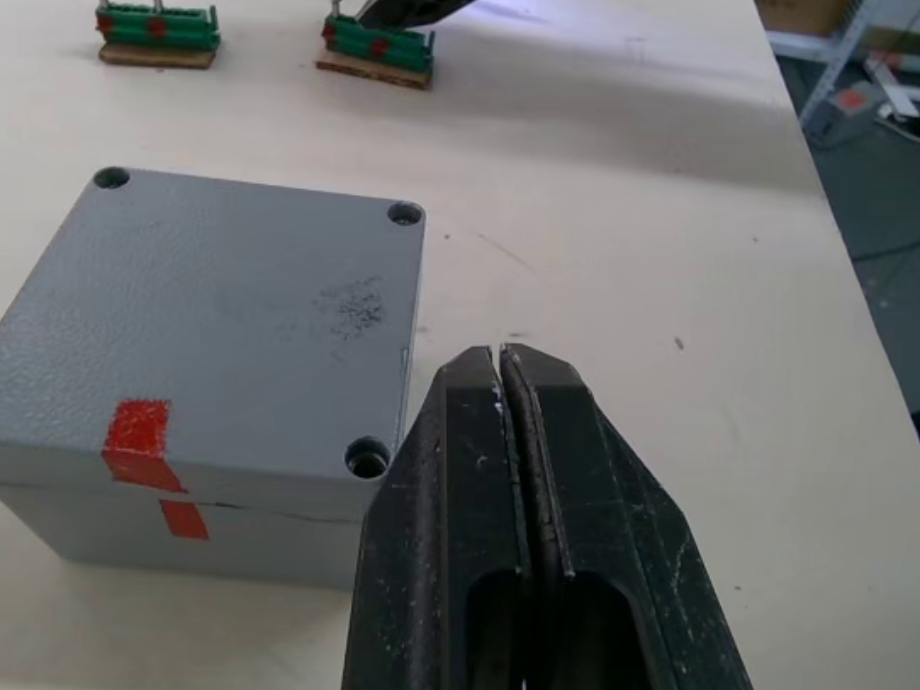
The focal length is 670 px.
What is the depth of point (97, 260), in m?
0.133
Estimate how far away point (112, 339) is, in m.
0.122
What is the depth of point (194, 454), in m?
0.109
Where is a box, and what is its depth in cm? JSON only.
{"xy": [182, 400], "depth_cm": 11.5}
